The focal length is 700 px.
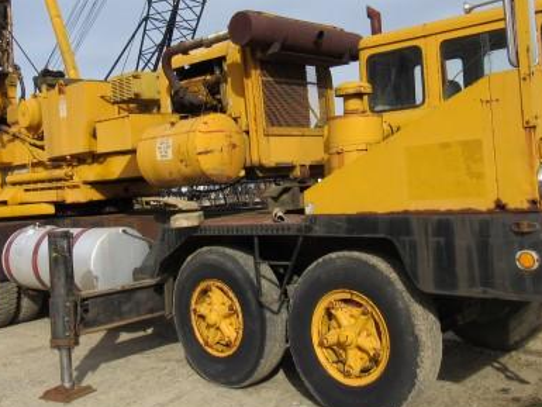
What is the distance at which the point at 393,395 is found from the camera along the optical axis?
4338 millimetres

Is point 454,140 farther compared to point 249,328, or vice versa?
point 249,328

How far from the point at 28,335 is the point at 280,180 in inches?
135

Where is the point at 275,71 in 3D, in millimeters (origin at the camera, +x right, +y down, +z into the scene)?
(39, -1222, 6430)

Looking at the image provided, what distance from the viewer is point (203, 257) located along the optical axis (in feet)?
18.2

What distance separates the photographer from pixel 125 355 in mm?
6659

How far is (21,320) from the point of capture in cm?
844

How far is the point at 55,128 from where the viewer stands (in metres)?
7.78

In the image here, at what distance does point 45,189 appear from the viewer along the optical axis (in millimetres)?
8261

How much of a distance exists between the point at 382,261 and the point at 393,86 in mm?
1638

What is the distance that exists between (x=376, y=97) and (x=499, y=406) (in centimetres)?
238

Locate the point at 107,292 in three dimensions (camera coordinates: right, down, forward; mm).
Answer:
(-1313, 709, 5682)

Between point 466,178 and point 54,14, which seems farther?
point 54,14

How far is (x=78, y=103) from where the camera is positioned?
7.45m

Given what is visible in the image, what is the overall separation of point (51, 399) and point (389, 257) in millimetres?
2798

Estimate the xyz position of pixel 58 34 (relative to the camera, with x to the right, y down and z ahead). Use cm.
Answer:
(-309, -245, 1002)

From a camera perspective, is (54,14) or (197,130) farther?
(54,14)

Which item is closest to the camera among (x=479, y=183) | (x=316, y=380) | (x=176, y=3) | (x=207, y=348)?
(x=479, y=183)

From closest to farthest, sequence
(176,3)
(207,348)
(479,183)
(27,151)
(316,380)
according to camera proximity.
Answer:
(479,183) → (316,380) → (207,348) → (27,151) → (176,3)

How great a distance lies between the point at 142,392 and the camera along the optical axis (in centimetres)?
549

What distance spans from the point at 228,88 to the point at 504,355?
3.30m

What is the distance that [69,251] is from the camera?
17.7 ft

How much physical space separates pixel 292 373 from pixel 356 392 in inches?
50.9
